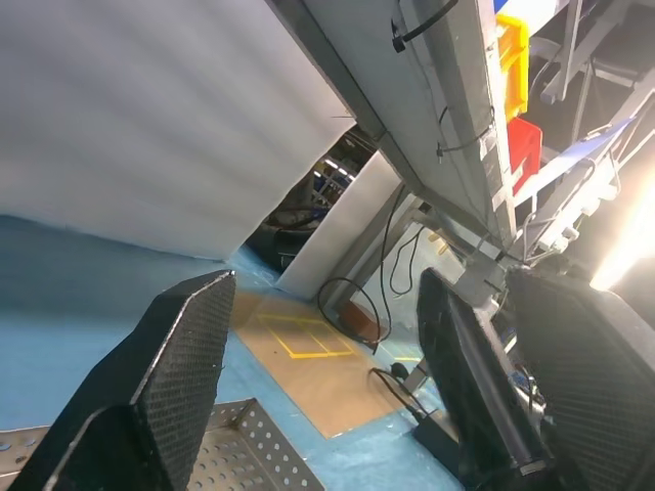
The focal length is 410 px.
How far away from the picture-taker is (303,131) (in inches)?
30.24

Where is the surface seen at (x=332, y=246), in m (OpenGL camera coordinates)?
(0.013, 0.002, -1.049)

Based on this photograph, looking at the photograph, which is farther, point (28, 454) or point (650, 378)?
point (28, 454)

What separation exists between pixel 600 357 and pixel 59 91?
545mm

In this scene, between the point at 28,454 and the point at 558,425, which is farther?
the point at 28,454

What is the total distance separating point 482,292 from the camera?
2.984 feet

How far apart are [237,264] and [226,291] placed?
0.89m

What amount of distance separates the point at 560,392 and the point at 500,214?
66.3cm

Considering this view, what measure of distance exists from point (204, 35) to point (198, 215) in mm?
318

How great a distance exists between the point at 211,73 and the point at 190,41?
0.05 metres

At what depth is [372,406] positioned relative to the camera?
0.75 m

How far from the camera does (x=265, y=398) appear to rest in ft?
1.75

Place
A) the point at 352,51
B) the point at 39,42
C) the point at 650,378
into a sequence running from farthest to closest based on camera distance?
the point at 352,51
the point at 39,42
the point at 650,378

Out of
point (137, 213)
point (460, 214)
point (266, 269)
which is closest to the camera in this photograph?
point (137, 213)

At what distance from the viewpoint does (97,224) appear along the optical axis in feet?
1.97

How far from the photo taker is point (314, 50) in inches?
21.42

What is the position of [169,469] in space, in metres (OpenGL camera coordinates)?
(-0.026, -0.037, -0.066)

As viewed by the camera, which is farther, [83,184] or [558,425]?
[83,184]

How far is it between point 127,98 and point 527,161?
24.29 inches

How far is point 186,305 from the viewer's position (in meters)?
0.08

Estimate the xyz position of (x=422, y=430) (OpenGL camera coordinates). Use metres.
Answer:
(0.181, -0.350, -0.761)

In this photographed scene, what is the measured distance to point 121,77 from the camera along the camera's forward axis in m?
0.48

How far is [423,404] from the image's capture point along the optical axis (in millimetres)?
955
